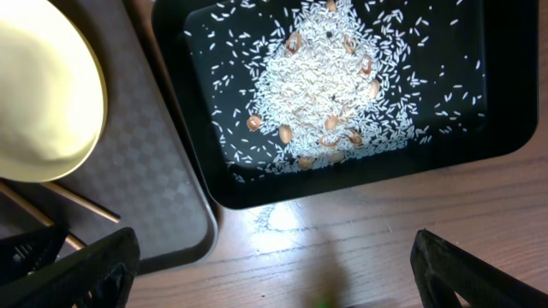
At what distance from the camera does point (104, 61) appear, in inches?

10.2 inches

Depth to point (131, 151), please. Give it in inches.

11.2 inches

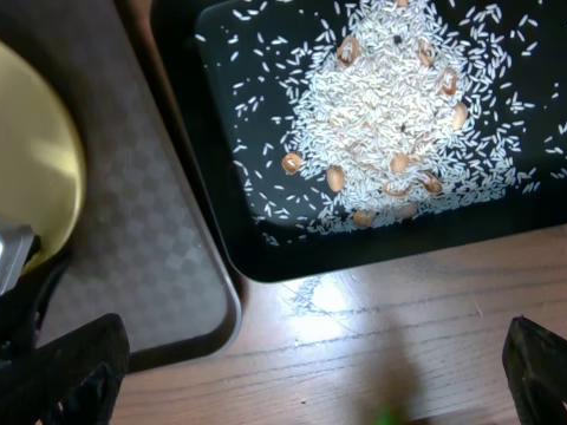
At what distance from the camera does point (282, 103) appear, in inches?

9.9 inches

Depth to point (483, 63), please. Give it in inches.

8.9 inches

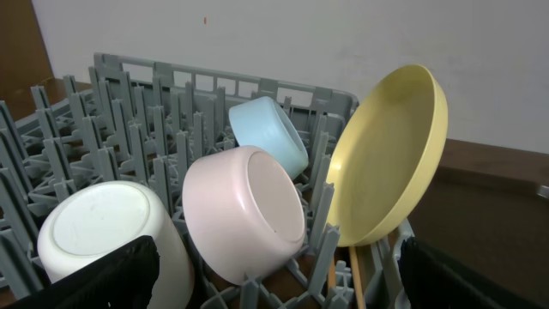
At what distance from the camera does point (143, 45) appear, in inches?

22.4 inches

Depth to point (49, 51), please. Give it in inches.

23.4 inches

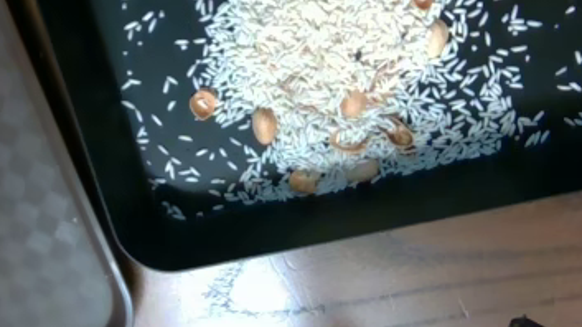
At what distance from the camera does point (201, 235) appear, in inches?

10.7 inches

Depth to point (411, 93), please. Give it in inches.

10.3 inches

